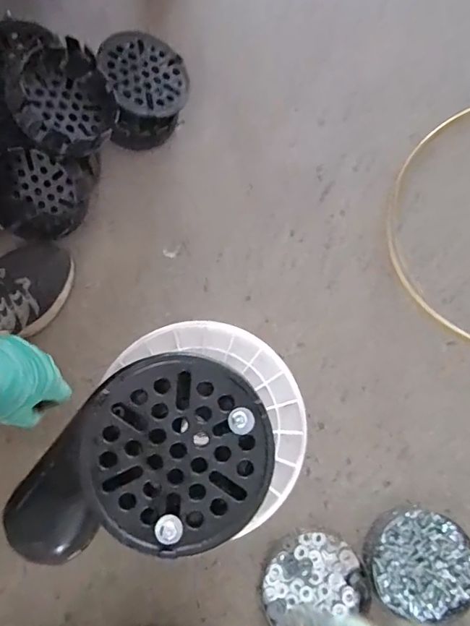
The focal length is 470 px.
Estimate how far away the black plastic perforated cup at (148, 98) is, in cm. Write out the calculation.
Endpoints: (139, 31), (139, 150)
Actual size: about 17.9 cm
Size in the image = 150 - 31 = 119 px
Depth = focal length * actual size / size in the image = 470 * 17.9 / 119 = 70.7 cm
